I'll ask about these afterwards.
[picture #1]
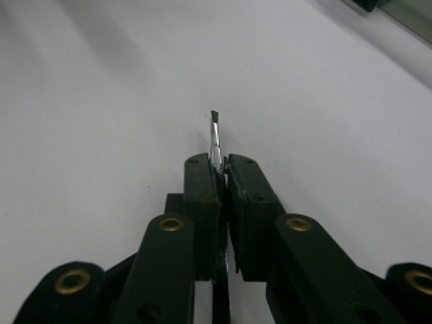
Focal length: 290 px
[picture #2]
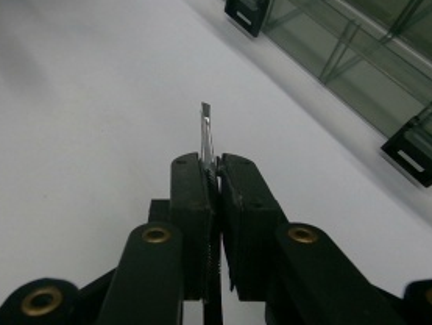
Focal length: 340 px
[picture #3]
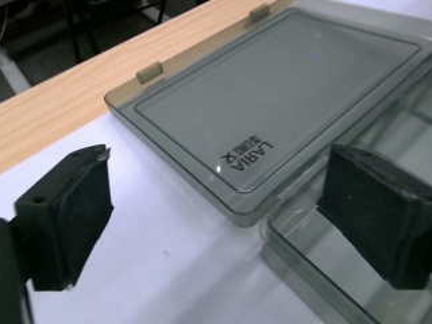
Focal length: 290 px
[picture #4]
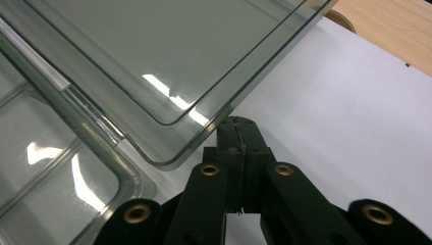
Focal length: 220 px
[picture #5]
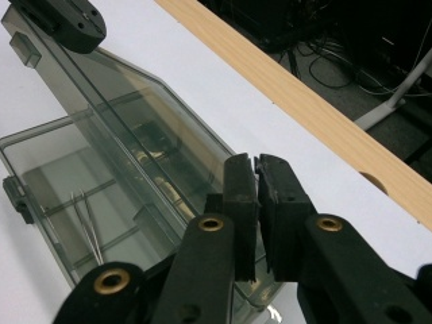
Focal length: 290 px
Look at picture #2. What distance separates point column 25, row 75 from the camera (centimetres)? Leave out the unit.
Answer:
17.6
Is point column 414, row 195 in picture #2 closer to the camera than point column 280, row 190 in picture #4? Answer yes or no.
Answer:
no
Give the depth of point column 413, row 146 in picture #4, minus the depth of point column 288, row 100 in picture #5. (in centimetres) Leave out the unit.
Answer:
-28.7
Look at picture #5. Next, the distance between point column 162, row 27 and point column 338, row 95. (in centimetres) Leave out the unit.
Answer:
130.5
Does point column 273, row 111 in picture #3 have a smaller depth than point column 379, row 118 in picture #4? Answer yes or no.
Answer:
no
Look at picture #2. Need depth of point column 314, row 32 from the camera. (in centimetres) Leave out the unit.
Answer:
17.5
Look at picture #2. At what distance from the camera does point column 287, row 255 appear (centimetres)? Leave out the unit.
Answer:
6.6
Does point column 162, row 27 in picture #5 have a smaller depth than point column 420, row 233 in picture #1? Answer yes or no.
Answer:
no
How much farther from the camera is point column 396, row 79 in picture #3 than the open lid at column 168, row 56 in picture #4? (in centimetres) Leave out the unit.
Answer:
9.7
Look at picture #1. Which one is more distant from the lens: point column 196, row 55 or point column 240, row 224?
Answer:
point column 196, row 55
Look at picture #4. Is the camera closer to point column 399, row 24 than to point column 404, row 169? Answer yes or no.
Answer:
no
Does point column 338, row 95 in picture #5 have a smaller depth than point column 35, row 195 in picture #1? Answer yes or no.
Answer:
no
